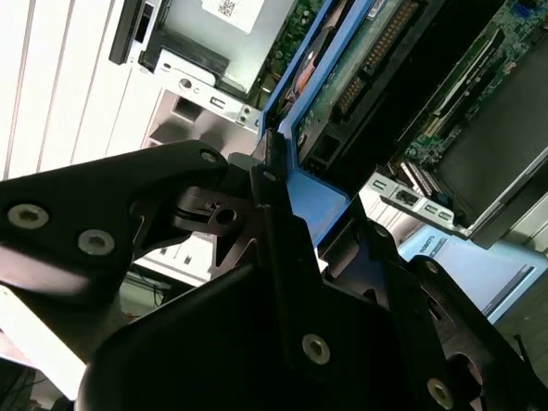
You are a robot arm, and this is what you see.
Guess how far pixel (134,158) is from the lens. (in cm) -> 9.3cm
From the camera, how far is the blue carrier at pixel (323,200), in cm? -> 13.2cm
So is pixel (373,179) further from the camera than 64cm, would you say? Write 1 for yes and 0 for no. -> 0
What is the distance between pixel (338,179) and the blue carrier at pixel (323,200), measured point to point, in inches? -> 0.5in
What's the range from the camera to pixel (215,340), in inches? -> 2.6in
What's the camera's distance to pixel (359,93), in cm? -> 12.5cm
